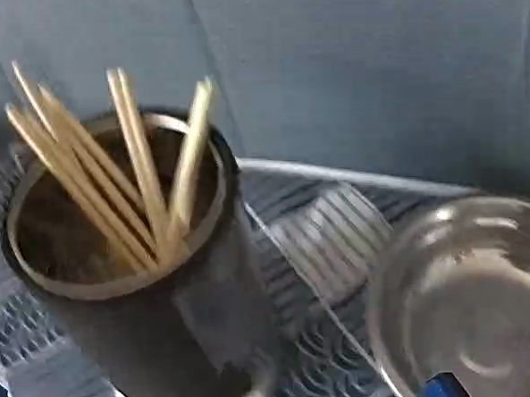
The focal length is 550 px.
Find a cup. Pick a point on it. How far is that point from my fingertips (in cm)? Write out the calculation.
Where the fingertips would meet: pixel (210, 384), depth ~ 12.9 cm
Cup: pixel (186, 342), depth ~ 23.5 cm
Forward = object depth - fingertip depth = 23.5 - 12.9 = 10.6 cm
Right of the fingertips ~ -1.0 cm
Down from the fingertips ~ 1.1 cm
Straight-line distance = sqrt(forward**2 + right**2 + down**2) = sqrt(10.6**2 + (-1.0)**2 + 1.1**2) = 10.7 cm
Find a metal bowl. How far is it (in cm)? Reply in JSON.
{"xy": [488, 289], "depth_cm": 32.2}
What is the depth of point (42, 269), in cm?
24.4
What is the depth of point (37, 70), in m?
0.426
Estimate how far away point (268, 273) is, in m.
0.377
